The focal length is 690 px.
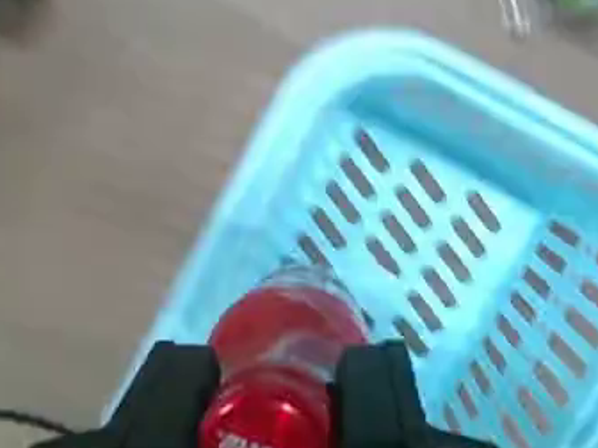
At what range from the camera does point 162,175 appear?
51.3 centimetres

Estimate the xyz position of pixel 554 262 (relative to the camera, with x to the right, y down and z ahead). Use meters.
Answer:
(0.169, 0.025, 0.454)

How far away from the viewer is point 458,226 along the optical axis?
50.9 cm

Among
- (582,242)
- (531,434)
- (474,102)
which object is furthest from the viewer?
(582,242)

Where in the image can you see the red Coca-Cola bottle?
(283,338)

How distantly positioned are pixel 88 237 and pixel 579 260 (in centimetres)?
34.8

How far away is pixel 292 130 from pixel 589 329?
0.207 meters

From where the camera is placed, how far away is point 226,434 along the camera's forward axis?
12.0 centimetres

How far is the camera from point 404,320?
1.727 feet

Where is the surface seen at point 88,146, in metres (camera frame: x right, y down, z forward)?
(-0.155, -0.058, 0.511)

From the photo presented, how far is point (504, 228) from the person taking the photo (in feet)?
1.662

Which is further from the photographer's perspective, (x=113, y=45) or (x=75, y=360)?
(x=75, y=360)

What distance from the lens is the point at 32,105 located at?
1.659 feet

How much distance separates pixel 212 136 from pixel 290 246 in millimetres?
100

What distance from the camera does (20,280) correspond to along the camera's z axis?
0.537 m

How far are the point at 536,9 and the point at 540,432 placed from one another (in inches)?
11.16

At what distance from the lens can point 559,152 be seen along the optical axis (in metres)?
0.323

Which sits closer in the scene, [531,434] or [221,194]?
[531,434]
